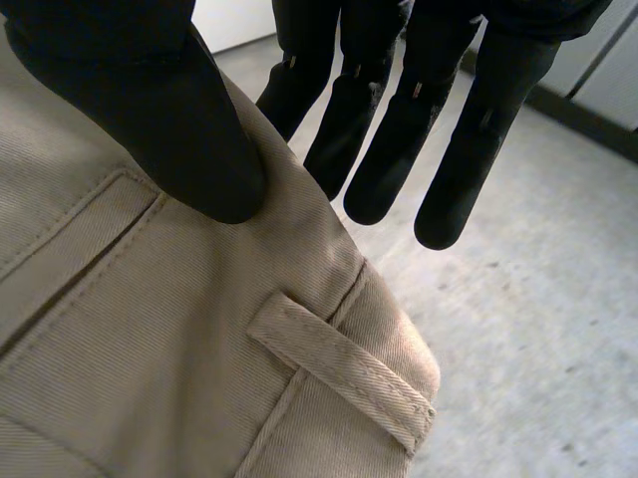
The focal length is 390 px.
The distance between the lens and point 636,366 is 0.708 m.
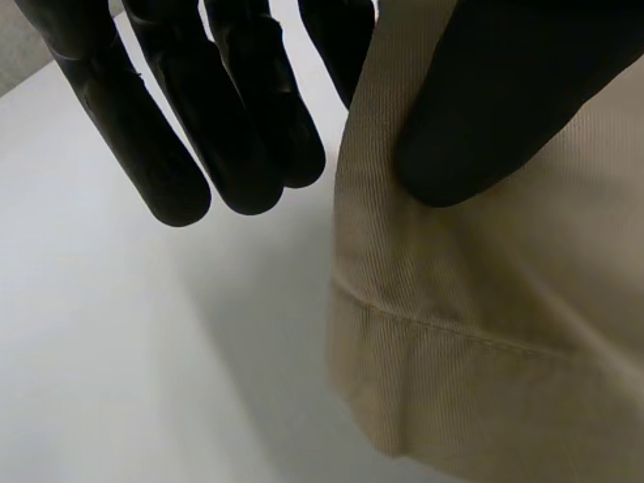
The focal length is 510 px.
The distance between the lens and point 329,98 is 0.285 m.
